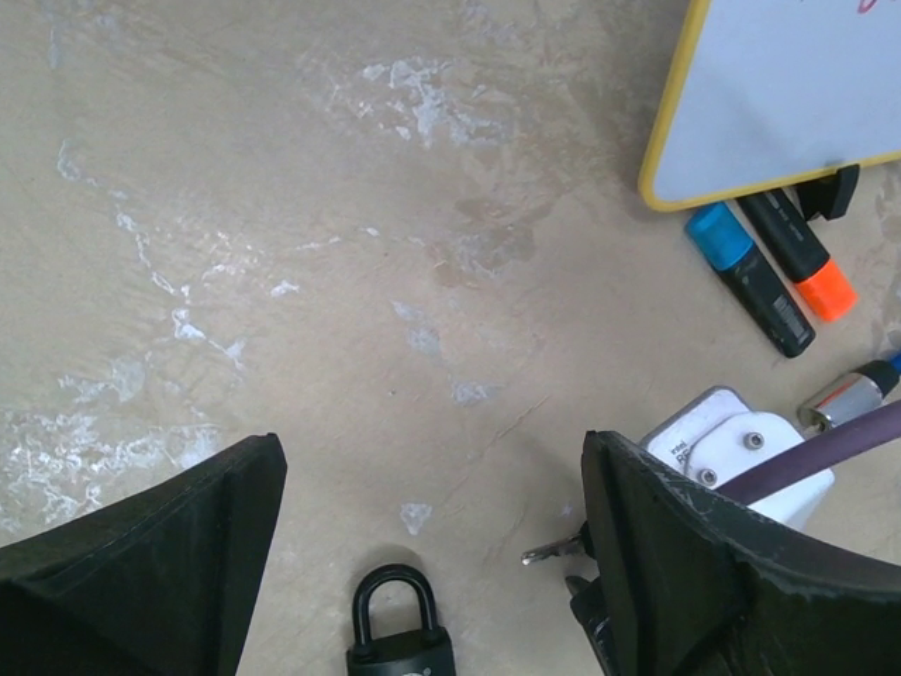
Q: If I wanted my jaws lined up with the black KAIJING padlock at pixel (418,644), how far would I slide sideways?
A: Left by 1.6 cm.
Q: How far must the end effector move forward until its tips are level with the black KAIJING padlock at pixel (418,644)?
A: About 1.0 cm.
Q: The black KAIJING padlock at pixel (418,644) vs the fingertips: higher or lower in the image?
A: Lower.
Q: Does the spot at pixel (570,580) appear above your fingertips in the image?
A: No.
